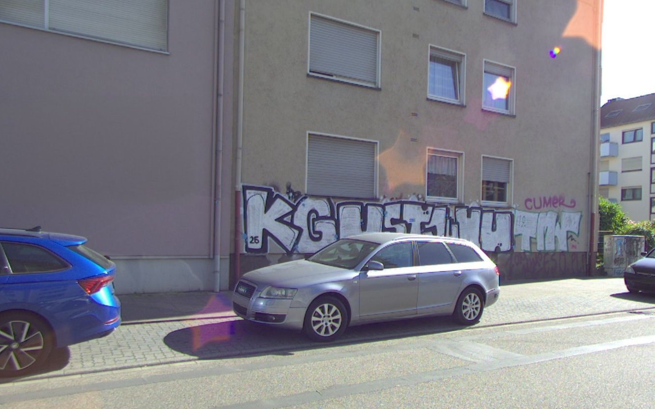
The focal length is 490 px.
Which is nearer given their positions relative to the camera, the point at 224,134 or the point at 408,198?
the point at 224,134

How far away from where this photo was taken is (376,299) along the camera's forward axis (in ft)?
23.7

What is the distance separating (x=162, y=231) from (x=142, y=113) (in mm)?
2301

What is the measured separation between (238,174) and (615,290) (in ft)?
32.8

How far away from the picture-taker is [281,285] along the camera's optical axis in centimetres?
668

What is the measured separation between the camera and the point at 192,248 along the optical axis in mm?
10242

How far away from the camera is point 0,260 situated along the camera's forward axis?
5.00 m

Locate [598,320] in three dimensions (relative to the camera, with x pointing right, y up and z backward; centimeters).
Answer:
(477, -197, -847)

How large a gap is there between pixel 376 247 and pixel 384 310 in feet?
3.06

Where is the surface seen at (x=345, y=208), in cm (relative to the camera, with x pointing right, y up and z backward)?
(45, -9, -1217)

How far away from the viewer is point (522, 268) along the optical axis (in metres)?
15.5

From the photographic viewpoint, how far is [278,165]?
11341 millimetres

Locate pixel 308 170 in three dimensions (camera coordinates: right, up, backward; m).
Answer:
(-0.47, 0.78, -11.84)

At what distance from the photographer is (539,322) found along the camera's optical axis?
8395 millimetres

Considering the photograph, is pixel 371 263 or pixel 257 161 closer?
pixel 371 263

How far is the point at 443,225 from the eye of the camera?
13.8 m

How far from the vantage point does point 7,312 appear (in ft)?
16.4

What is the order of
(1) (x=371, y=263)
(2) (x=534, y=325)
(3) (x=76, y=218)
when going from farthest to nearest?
(3) (x=76, y=218) → (2) (x=534, y=325) → (1) (x=371, y=263)

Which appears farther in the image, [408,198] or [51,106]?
[408,198]

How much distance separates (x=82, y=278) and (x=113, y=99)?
5137 mm

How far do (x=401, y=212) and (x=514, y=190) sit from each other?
177 inches

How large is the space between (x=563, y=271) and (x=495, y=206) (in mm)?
4007

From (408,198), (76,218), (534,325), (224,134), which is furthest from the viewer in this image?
(408,198)
